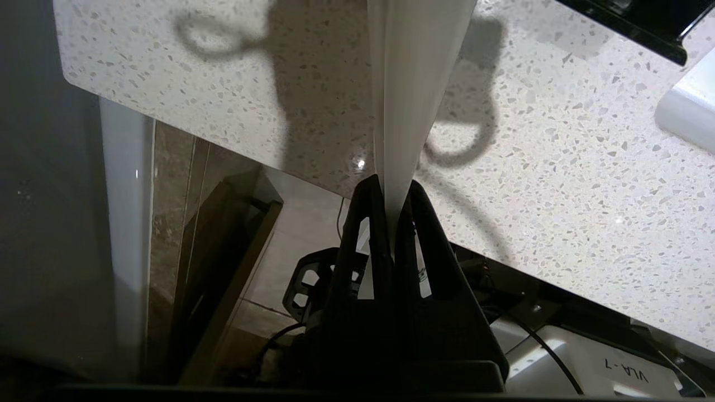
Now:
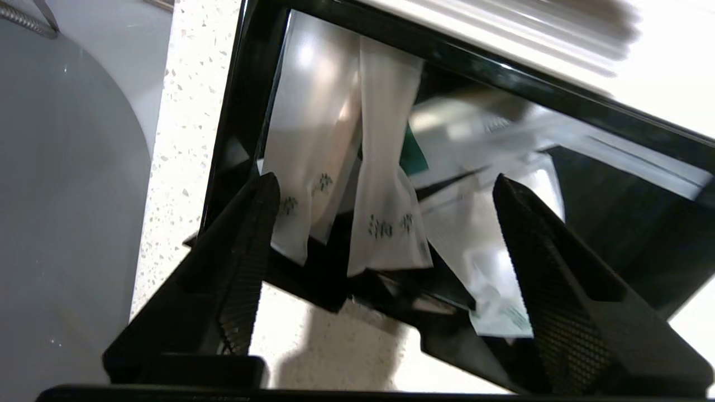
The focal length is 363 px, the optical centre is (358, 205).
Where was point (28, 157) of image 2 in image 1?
out of view
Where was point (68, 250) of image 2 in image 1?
[4, 90]
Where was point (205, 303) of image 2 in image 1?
on the gripper
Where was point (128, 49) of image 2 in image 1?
out of view
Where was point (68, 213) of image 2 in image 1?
out of view
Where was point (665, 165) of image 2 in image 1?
out of view
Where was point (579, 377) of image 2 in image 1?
on the gripper
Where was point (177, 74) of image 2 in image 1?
out of view
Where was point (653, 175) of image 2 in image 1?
out of view
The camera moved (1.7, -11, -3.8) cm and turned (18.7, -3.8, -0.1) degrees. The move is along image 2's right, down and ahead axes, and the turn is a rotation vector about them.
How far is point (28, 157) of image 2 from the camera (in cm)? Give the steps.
In image 1: out of view, so can't triangulate
Depth by eye ≈ 96.4 cm
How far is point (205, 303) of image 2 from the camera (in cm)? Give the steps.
In image 1: it moves with the camera, so can't triangulate
Depth by eye ≈ 7.5 cm
